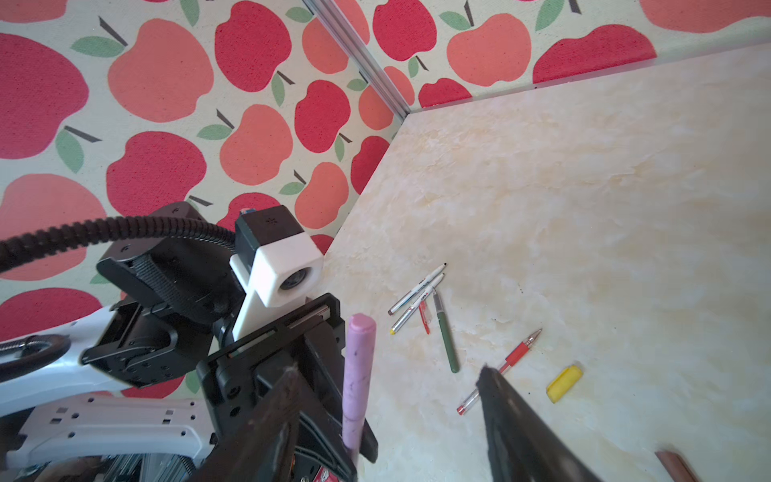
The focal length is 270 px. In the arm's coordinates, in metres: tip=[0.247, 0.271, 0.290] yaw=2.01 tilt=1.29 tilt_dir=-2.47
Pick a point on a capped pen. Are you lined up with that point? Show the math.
Capped pen: at (358, 376)
Where the gripper would land if it went straight down: (572, 450)
Error right in the image ≈ -0.026 m
Error up in the image ≈ 0.010 m
Image right, in the arm's axes = (cos(yaw), sin(yaw)) = (cos(2.01), sin(2.01)) = (-0.425, 0.905)
Image up, in the arm's axes = (-sin(yaw), cos(yaw)) = (-0.905, -0.425)
Move = error right * image right + error up * image up = -0.026 * (-0.425, 0.905) + 0.010 * (-0.905, -0.425) = (0.002, -0.028) m
Target = tip + move = (0.247, 0.271) + (0.002, -0.028) = (0.249, 0.243) m
Distance to move = sqrt(0.002^2 + (-0.028)^2) = 0.028 m
Lined up (within 0.02 m)? 0.028 >= 0.02, so no
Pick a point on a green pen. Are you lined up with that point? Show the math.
Green pen: at (446, 334)
Where the gripper would land if it went straight down: (572, 450)
Error right in the image ≈ -0.107 m
Error up in the image ≈ 0.131 m
Image right, in the arm's axes = (cos(yaw), sin(yaw)) = (cos(2.01), sin(2.01)) = (-0.425, 0.905)
Image up, in the arm's axes = (-sin(yaw), cos(yaw)) = (-0.905, -0.425)
Move = error right * image right + error up * image up = -0.107 * (-0.425, 0.905) + 0.131 * (-0.905, -0.425) = (-0.073, -0.153) m
Target = tip + move = (0.247, 0.271) + (-0.073, -0.153) = (0.174, 0.118) m
Distance to move = sqrt((-0.073)^2 + (-0.153)^2) = 0.170 m
Lined up (within 0.02 m)? 0.170 >= 0.02, so no
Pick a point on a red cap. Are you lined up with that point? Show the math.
Red cap: at (424, 318)
Where the gripper would land if it went straight down: (572, 450)
Error right in the image ≈ -0.142 m
Error up in the image ≈ 0.166 m
Image right, in the arm's axes = (cos(yaw), sin(yaw)) = (cos(2.01), sin(2.01)) = (-0.425, 0.905)
Image up, in the arm's axes = (-sin(yaw), cos(yaw)) = (-0.905, -0.425)
Move = error right * image right + error up * image up = -0.142 * (-0.425, 0.905) + 0.166 * (-0.905, -0.425) = (-0.090, -0.199) m
Target = tip + move = (0.247, 0.271) + (-0.090, -0.199) = (0.157, 0.072) m
Distance to move = sqrt((-0.090)^2 + (-0.199)^2) = 0.218 m
Lined up (within 0.02 m)? 0.218 >= 0.02, so no
